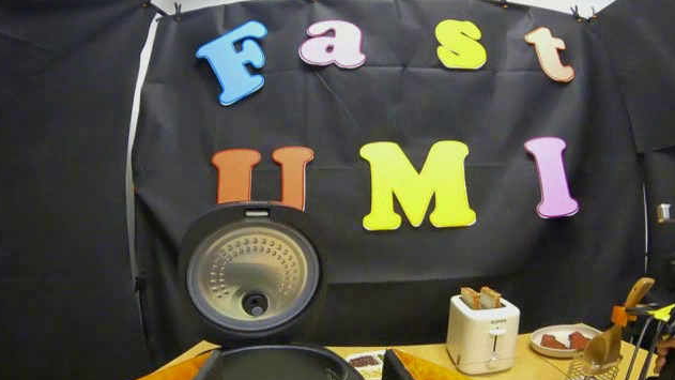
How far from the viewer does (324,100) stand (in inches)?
39.72

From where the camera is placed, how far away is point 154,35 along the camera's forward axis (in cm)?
102.2

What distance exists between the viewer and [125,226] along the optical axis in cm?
91.0

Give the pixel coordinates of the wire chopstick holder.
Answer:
[584,378]

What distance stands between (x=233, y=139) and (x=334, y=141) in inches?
12.10

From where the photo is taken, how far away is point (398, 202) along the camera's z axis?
953 millimetres

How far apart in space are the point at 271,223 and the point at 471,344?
47.0cm

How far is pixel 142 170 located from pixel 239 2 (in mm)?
785

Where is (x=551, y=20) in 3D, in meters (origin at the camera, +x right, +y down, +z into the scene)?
(0.828, -0.752, 0.965)

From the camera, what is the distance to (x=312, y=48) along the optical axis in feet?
3.39

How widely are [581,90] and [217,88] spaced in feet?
4.01

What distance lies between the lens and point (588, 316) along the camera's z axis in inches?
30.12

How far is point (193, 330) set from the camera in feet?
3.00

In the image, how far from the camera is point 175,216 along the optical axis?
0.95 metres

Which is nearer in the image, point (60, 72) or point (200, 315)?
point (200, 315)

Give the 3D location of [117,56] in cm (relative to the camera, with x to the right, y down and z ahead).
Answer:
(-72.2, -52.5, 88.4)

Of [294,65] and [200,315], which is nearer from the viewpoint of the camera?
[200,315]

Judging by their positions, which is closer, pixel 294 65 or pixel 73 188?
pixel 73 188
